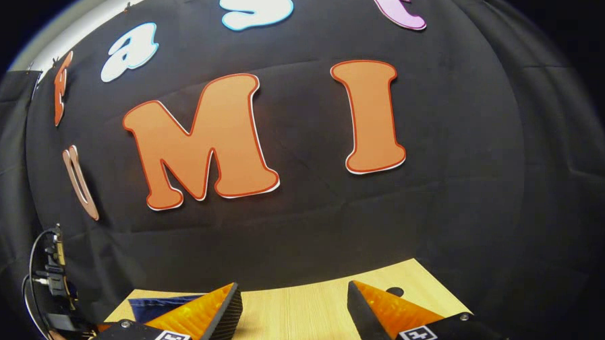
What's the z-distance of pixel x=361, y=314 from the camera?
9.9cm
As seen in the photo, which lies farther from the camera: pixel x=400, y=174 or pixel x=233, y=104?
pixel x=400, y=174
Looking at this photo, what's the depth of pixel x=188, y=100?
41.6cm
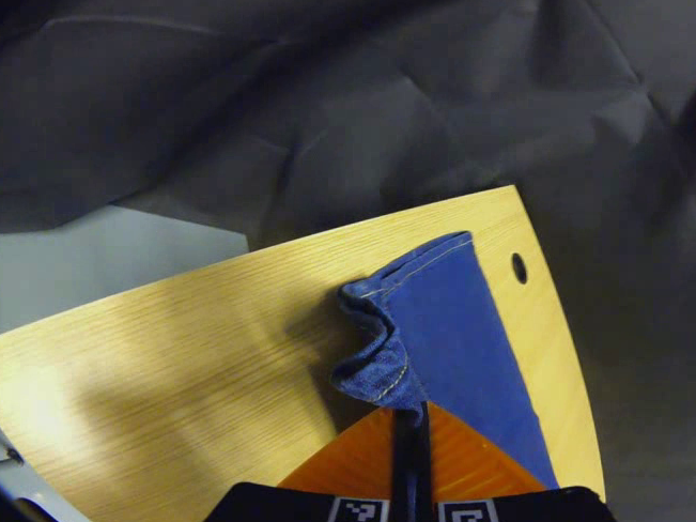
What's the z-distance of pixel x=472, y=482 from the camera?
7.4cm
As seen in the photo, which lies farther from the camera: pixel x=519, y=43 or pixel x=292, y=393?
pixel x=519, y=43
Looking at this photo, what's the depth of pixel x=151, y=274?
93.7cm
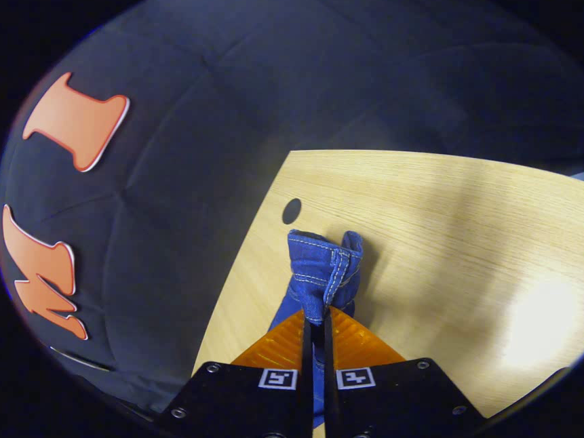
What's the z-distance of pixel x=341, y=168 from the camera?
35.4cm
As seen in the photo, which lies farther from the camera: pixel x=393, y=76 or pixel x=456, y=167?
pixel x=393, y=76
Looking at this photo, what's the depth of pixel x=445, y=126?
46.5cm
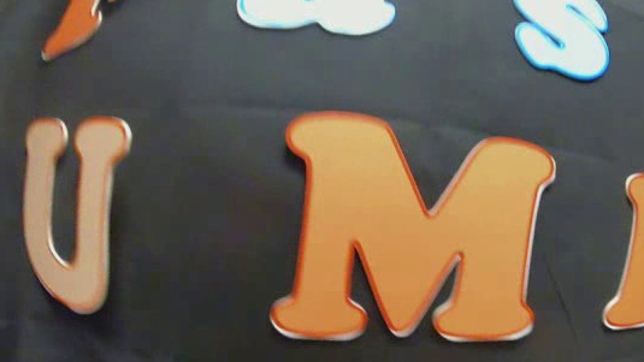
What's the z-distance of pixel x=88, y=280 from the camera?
45.7cm
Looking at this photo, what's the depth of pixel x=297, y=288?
47.1cm
